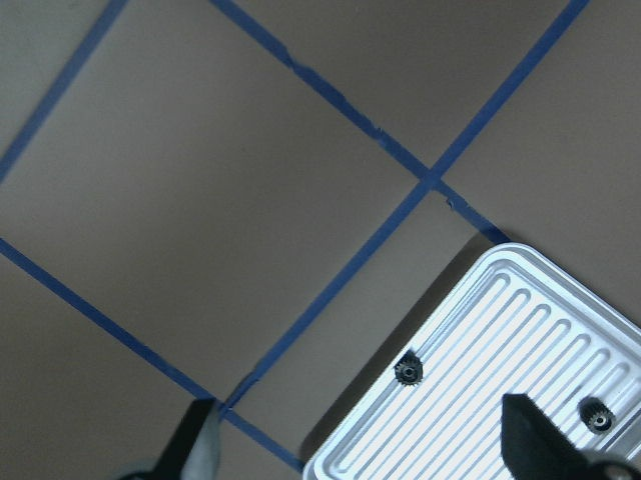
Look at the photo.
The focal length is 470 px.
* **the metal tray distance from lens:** 13.7 inches
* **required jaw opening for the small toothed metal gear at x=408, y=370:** 0.9 inches
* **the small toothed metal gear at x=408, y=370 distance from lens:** 13.8 inches
